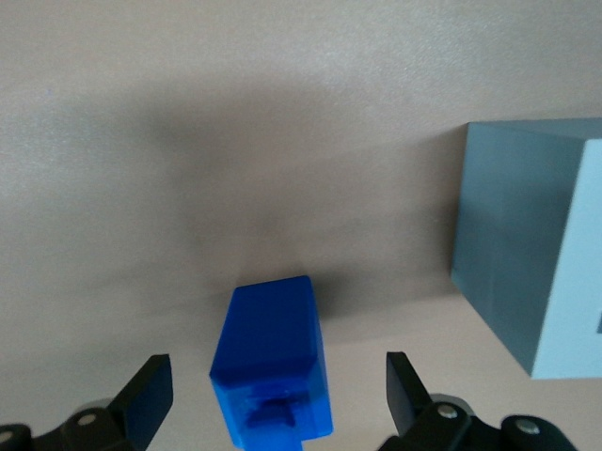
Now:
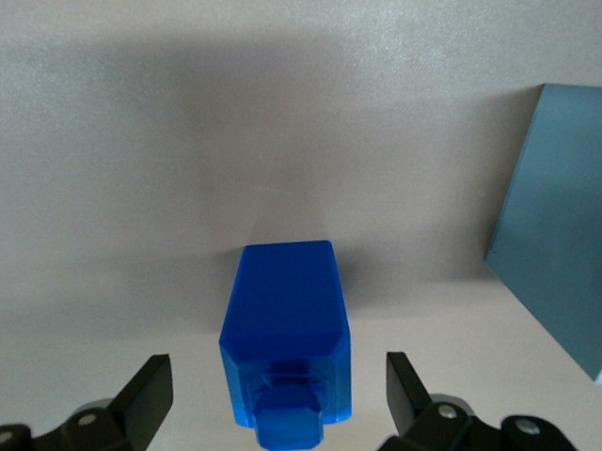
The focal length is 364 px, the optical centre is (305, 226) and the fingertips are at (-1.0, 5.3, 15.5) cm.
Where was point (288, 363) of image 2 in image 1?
[269, 388]
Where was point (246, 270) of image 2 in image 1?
[234, 309]
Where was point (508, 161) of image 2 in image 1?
[452, 189]
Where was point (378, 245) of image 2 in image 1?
[351, 274]
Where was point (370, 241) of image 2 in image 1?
[343, 270]
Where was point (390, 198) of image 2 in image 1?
[355, 233]
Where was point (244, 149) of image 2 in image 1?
[222, 206]
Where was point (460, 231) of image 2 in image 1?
[422, 254]
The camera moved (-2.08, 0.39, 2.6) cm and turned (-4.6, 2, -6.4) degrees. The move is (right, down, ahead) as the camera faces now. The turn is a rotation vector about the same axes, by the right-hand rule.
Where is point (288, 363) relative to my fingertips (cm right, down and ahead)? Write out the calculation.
Same point in image 1: (269, 388)
Lens distortion: small
Corrected for the turn = (269, 388) rotated by (4.6, -2, 6.4) degrees = (242, 349)
Shift in x = 242 − 288 = -46 px
Pixels from centre = 242 − 305 = -63 px
Depth = (focal length × move right − pixels from centre × move ahead) ÷ shift = (364 × (-2.08) − (-63) × 2.6) ÷ (-46) = (-757.12 − (-163.8)) ÷ (-46) = -593.32 ÷ (-46) = 12.9 cm
Right of the camera = (x − centre x) × depth ÷ focal length = (288 − 305) × 12.9 ÷ 364 = -0.6 cm
Down from the camera = (y − centre y) × depth ÷ focal length = (363 − 226) × 12.9 ÷ 364 = 4.9 cm
From the fingertips = (right, down, depth) − fingertips = (-0.6, 4.9, 12.9) − (-1.0, 5.3, 15.5) = (0.4, -0.4, -2.6) cm
Would the fingertips close on that exact spot? maybe
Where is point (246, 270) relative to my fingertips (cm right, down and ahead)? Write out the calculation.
Same point in image 1: (234, 309)
Lens distortion: small
Corrected for the turn = (234, 309) rotated by (4.6, -2, 6.4) degrees = (215, 270)
Shift in x = 215 − 246 = -31 px
Pixels from centre = 215 − 305 = -90 px
Depth = (focal length × move right − pixels from centre × move ahead) ÷ shift = (364 × (-2.08) − (-90) × 2.6) ÷ (-31) = (-757.12 − (-234)) ÷ (-31) = -523.12 ÷ (-31) = 16.9 cm
Right of the camera = (x − centre x) × depth ÷ focal length = (246 − 305) × 16.9 ÷ 364 = -2.7 cm
Down from the camera = (y − centre y) × depth ÷ focal length = (270 − 226) × 16.9 ÷ 364 = 2.0 cm
From the fingertips = (right, down, depth) − fingertips = (-2.7, 2.0, 16.9) − (-1.0, 5.3, 15.5) = (-1.7, -3.3, 1.4) cm
Would the fingertips close on that exact spot? no
